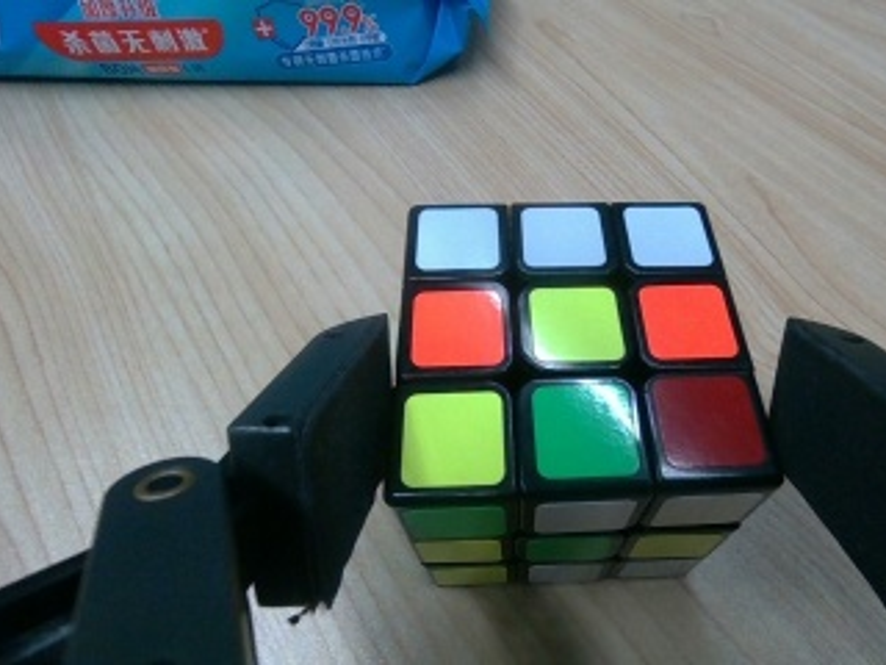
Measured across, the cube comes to 5 centimetres.
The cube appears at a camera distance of 9 centimetres.
